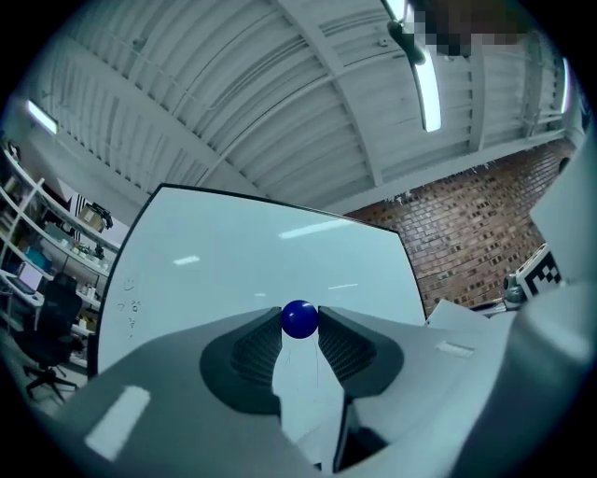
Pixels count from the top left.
the whiteboard at 261,261 depth (from camera): 36.8 cm.
pixel 258,292 camera distance: 32.4 cm.
camera-to-blue round magnet at 299,317 distance: 9.4 cm.
estimated depth of pixel 335,156: 146.9 cm.
pixel 415,189 camera depth: 125.7 cm.
pixel 296,251 depth value: 42.0 cm.
pixel 264,134 observed depth: 125.4 cm.
